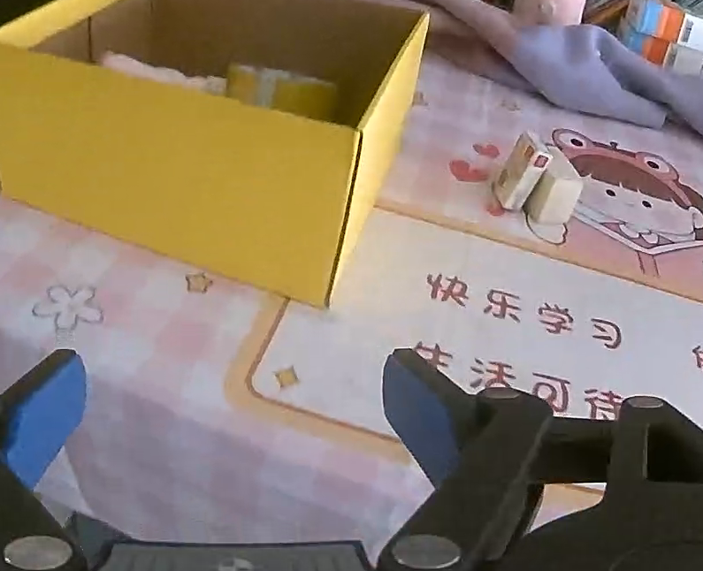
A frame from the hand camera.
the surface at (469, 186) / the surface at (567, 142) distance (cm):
16.1
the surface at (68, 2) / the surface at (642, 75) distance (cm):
58.5
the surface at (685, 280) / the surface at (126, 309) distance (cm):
40.9
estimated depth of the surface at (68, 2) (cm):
39.3
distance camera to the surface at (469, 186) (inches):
20.3
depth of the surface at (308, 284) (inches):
14.8
